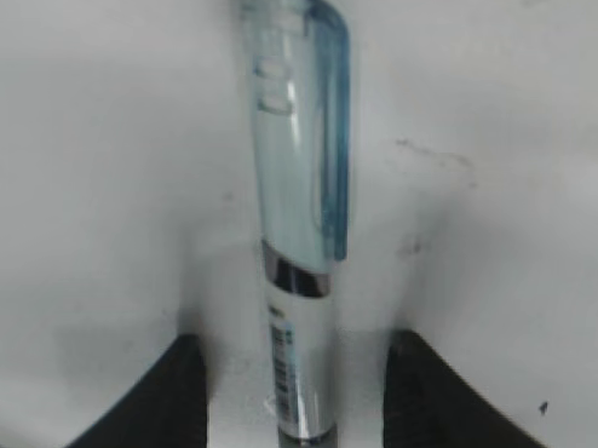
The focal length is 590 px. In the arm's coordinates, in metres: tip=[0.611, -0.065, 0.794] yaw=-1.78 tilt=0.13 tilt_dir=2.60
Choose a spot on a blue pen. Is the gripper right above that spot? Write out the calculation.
Blue pen: at (298, 287)
Going straight down, the gripper lands at: (291, 350)
Offset right in the image ≈ 0.001 m
Offset up in the image ≈ 0.024 m
Image right, in the arm's axes = (cos(yaw), sin(yaw)) = (cos(-1.78), sin(-1.78)) = (-0.208, -0.978)
Image up, in the arm's axes = (-sin(yaw), cos(yaw)) = (0.978, -0.208)
Move = offset right × image right + offset up × image up = 0.001 × (-0.208, -0.978) + 0.024 × (0.978, -0.208) = (0.023, -0.006) m
Goal = tip + move = (0.611, -0.065) + (0.023, -0.006) = (0.634, -0.071) m
Length of the move = √(0.023² + (-0.006)²) = 0.024 m
Lined up (within 0.02 m)? 0.024 ≥ 0.02, so no
